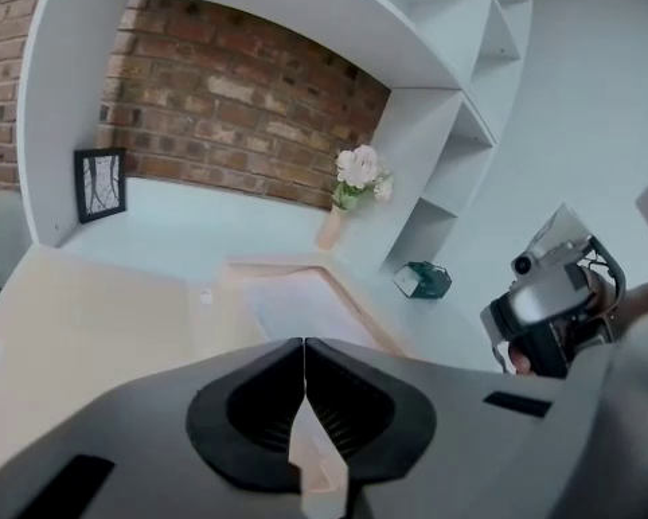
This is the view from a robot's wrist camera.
Q: what depth is the sheet near (301, 305) at
1. 9.8 inches 2. 14.0 inches
A: 2
Q: whats closer to the camera pixel (182, 223) or pixel (179, 339)
1. pixel (182, 223) 2. pixel (179, 339)
A: 2
Q: Estimate the camera's range to pixel (176, 217).
1. 66.1 inches 2. 16.6 inches 3. 26.3 inches 4. 41.7 inches
A: 2
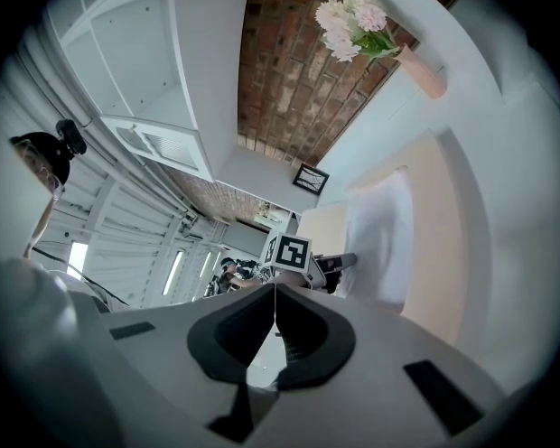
Q: what depth is pixel (344, 243) at
1. 40.3 inches 2. 14.0 inches 3. 23.7 inches
A: 2
Q: whats closer to the camera pixel (391, 267) or the paper near (385, 231)
1. the paper near (385, 231) 2. pixel (391, 267)
A: 2
Q: Estimate the camera's range to pixel (336, 132).
1. 100.6 inches 2. 19.4 inches 3. 33.6 inches 4. 58.1 inches
A: 2
